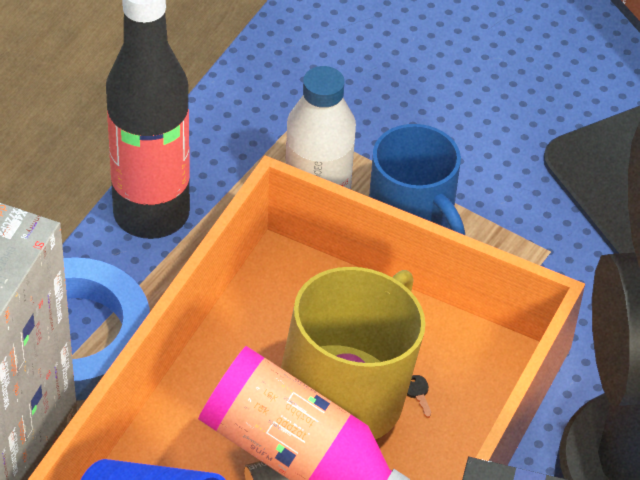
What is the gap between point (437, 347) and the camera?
1.49 metres

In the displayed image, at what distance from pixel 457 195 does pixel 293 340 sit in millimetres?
278

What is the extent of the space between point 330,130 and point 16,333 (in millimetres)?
322

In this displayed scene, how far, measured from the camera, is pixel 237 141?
1.62 metres

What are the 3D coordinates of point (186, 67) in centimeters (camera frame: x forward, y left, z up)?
(292.5, 19.5, 25.2)

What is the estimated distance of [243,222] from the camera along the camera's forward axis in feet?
4.90

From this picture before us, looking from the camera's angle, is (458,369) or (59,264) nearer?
(59,264)

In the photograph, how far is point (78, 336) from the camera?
148.3 cm

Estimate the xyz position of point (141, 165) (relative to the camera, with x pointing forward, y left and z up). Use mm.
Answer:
(1485, 132, 55)

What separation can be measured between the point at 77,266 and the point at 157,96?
5.90 inches

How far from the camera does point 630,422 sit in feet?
4.33

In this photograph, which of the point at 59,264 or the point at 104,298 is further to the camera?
the point at 104,298

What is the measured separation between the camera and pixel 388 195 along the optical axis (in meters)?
1.50

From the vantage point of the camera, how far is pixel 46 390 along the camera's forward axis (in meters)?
1.35

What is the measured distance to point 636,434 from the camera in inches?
52.00

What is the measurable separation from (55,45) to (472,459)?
1.84m

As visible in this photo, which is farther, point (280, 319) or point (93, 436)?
point (280, 319)
